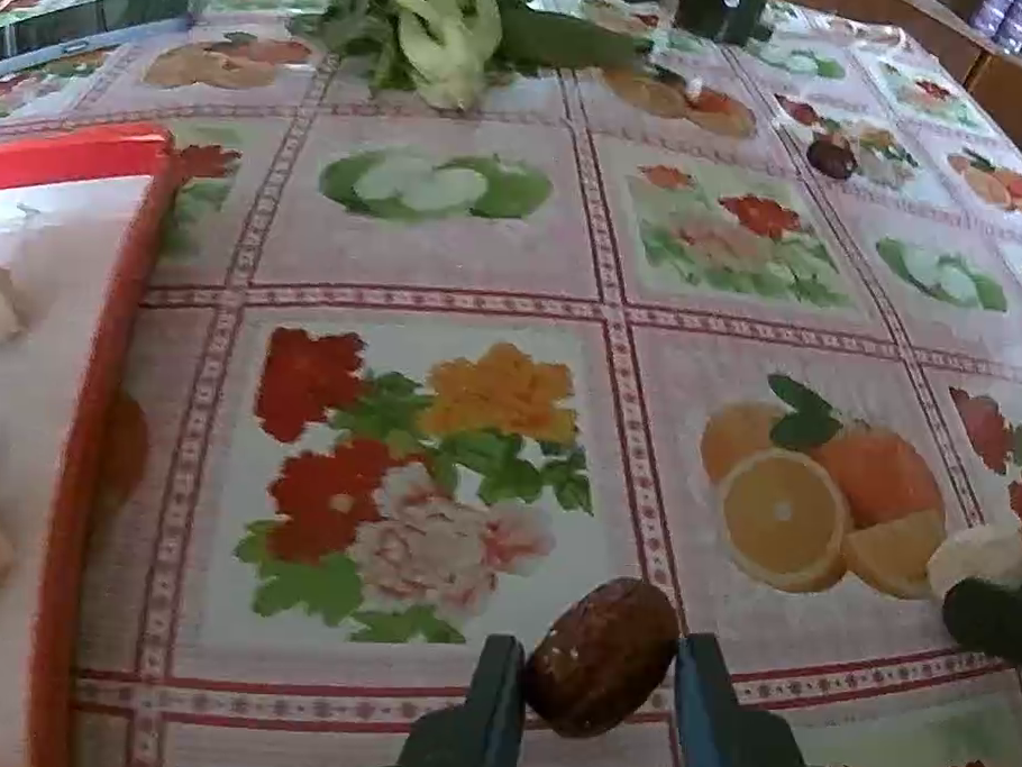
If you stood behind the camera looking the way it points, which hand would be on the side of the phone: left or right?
left
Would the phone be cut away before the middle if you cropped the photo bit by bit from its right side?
no
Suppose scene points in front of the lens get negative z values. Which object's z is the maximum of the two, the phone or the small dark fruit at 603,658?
the small dark fruit
